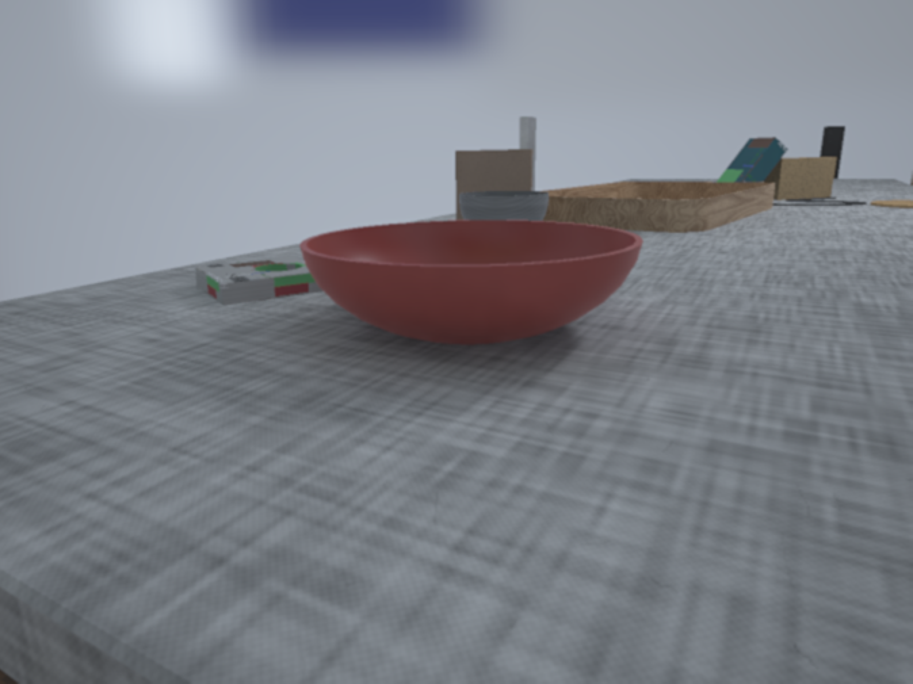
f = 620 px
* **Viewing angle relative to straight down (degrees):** 73
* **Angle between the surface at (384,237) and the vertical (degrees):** 16
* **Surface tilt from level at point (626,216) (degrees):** 90
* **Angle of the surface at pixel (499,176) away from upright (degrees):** 0
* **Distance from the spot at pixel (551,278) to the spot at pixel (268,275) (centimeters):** 21.1
